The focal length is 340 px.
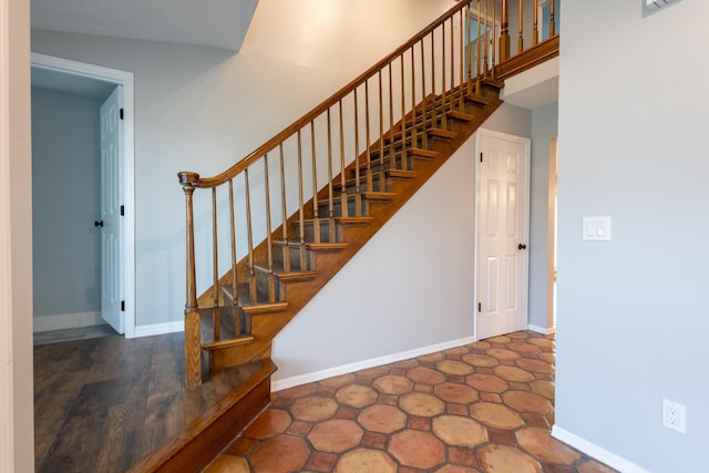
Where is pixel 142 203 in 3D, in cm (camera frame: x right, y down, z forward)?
(-168, -26, 268)

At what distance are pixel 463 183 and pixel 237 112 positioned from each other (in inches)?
82.3

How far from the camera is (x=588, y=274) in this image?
163cm

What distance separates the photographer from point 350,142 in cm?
354

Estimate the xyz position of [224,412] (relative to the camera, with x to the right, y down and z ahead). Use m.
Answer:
(-0.61, 0.82, 1.58)

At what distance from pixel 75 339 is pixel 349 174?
265 cm

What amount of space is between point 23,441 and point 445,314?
107 inches

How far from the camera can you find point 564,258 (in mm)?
1730

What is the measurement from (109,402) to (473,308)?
2.75 metres

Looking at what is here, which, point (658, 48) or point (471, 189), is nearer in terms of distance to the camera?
point (658, 48)

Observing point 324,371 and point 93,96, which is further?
point 93,96

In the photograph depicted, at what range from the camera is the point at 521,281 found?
347 cm

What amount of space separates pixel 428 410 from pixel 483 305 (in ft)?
4.91

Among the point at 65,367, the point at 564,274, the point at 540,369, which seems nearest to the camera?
the point at 564,274

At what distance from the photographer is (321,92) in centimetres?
335

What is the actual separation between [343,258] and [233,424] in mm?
1184

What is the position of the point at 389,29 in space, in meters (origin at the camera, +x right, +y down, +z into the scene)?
(0.39, -2.34, 3.83)

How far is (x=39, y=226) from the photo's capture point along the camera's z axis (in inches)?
116

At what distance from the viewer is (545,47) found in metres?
2.72

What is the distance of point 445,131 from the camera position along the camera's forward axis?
2850 mm

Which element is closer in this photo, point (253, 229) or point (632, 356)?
point (632, 356)

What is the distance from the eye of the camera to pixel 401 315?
273cm

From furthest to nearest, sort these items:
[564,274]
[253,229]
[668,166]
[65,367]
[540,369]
[253,229]
[540,369]
[65,367]
[564,274]
[668,166]
